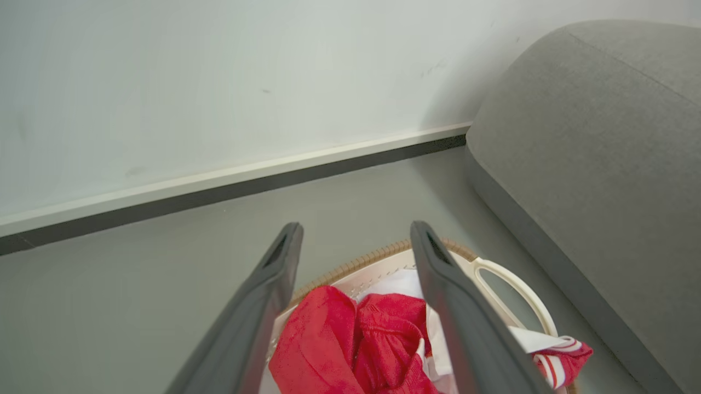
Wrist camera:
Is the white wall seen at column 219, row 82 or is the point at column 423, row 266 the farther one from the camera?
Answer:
the white wall seen at column 219, row 82
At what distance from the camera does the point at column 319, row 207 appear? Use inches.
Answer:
20.3 inches
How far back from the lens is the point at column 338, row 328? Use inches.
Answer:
10.2 inches
